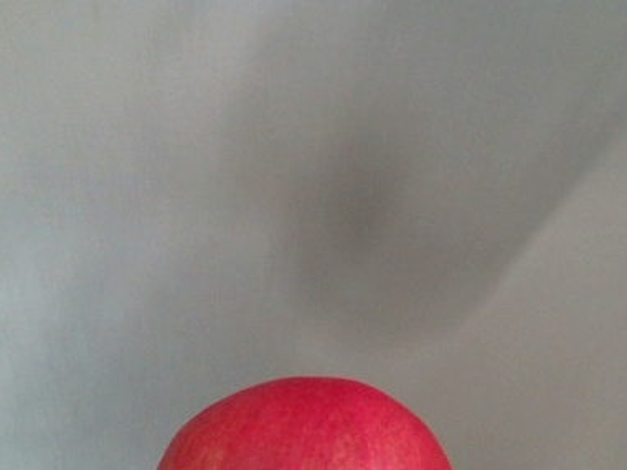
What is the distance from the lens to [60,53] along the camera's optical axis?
202mm

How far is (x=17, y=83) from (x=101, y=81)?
25mm

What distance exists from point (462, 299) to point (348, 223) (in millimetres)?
54

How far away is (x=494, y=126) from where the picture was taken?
0.22 m

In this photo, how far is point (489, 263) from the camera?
9.25 inches

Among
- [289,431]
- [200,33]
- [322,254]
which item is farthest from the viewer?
[322,254]

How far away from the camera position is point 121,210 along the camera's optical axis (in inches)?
8.62

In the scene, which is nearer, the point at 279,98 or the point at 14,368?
the point at 279,98

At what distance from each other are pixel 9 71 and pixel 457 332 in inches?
6.99

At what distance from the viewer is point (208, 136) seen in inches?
8.39

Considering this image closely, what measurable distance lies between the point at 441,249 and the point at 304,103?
0.07 m

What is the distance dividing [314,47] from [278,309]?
92mm

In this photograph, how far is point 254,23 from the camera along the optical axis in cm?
20.3

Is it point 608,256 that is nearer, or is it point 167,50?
point 167,50

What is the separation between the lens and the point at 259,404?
0.14 m

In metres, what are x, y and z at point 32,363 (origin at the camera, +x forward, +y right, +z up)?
(0.234, -0.102, -0.047)

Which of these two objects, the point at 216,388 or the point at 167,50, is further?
the point at 216,388

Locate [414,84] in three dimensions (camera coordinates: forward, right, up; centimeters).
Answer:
(21.2, 3.4, 4.9)

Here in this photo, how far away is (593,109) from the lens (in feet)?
0.72

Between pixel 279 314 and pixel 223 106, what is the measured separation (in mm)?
77

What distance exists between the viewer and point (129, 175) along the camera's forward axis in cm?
21.6

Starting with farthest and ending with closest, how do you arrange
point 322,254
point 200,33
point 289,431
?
point 322,254, point 200,33, point 289,431

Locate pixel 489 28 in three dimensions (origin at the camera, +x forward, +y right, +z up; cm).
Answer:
(20.8, 5.7, 6.6)
